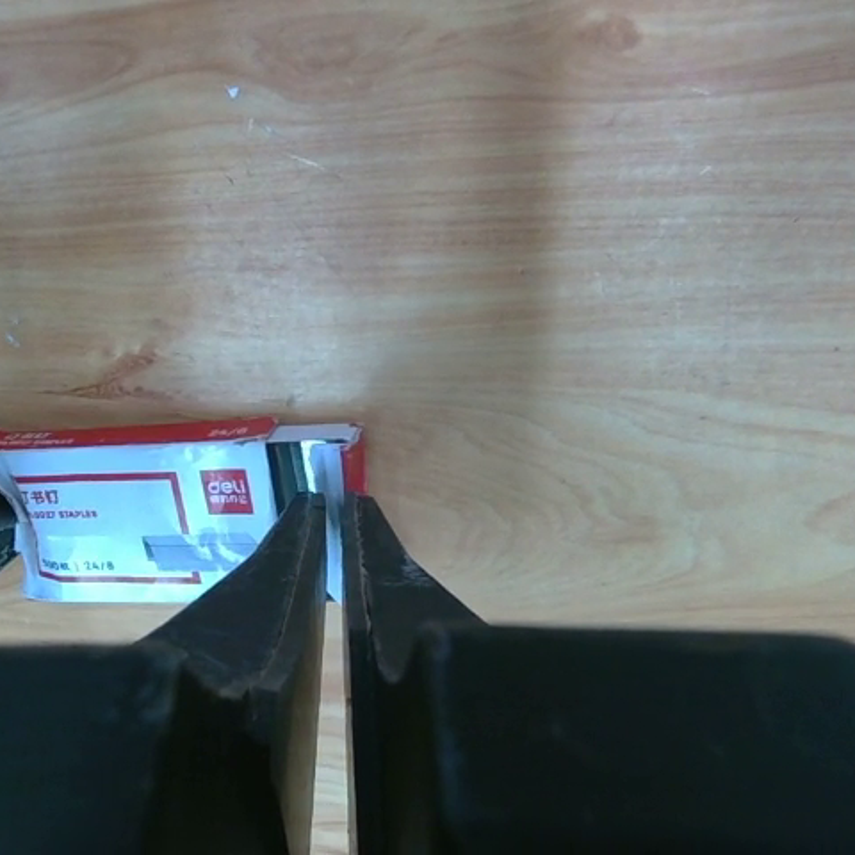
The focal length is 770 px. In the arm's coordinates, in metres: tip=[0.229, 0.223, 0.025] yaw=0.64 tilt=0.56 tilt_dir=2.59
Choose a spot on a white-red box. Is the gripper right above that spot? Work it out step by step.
White-red box: at (148, 503)
Going straight down, the gripper lands at: (321, 484)
Gap right in the image ≈ -0.034 m
Gap up in the image ≈ -0.002 m
Image right, in the arm's axes = (cos(yaw), sin(yaw)) = (cos(0.64), sin(0.64)) = (0.802, 0.597)
Image up, in the arm's axes = (-sin(yaw), cos(yaw)) = (-0.597, 0.802)
Move = gap right · image right + gap up · image up = -0.034 · (0.802, 0.597) + (-0.002) · (-0.597, 0.802) = (-0.026, -0.022) m
Goal = tip + move = (0.229, 0.223) + (-0.026, -0.022) = (0.203, 0.201) m
Distance to move = √((-0.026)² + (-0.022)²) = 0.034 m
Lined up (within 0.02 m)? 0.034 ≥ 0.02, so no
